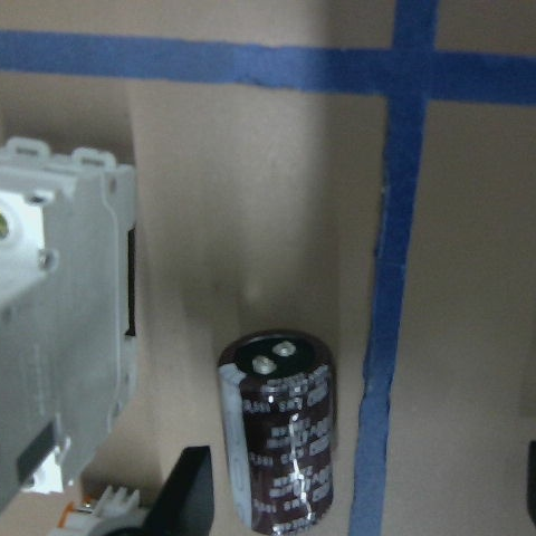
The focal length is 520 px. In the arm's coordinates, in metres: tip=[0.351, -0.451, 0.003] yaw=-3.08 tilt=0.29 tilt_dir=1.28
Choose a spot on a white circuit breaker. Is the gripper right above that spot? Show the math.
White circuit breaker: pixel (34, 336)
Spot straight below the gripper: (366, 439)
Gap right in the image: about -0.067 m
Gap up in the image: about 0.062 m
Image right, in the arm's axes = (cos(yaw), sin(yaw)) = (cos(-3.08), sin(-3.08)) = (-0.998, -0.062)
Image up, in the arm's axes = (-sin(yaw), cos(yaw)) = (0.062, -0.998)
Move = gap right * image right + gap up * image up = -0.067 * (-0.998, -0.062) + 0.062 * (0.062, -0.998) = (0.071, -0.058) m
Target = tip + move = (0.351, -0.451) + (0.071, -0.058) = (0.422, -0.509) m
Length of the move = sqrt(0.071^2 + (-0.058)^2) = 0.092 m
Lined up (within 0.02 m)? 0.092 >= 0.02, so no
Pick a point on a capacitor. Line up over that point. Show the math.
Capacitor: pixel (278, 442)
Spot straight below the gripper: (366, 439)
Gap right in the image: about -0.023 m
Gap up in the image: about 0.022 m
Image right, in the arm's axes = (cos(yaw), sin(yaw)) = (cos(-3.08), sin(-3.08)) = (-0.998, -0.062)
Image up, in the arm's axes = (-sin(yaw), cos(yaw)) = (0.062, -0.998)
Move = gap right * image right + gap up * image up = -0.023 * (-0.998, -0.062) + 0.022 * (0.062, -0.998) = (0.024, -0.021) m
Target = tip + move = (0.351, -0.451) + (0.024, -0.021) = (0.375, -0.472) m
Length of the move = sqrt(0.024^2 + (-0.021)^2) = 0.032 m
Lined up before moving (within 0.02 m)? 0.032 >= 0.02, so no
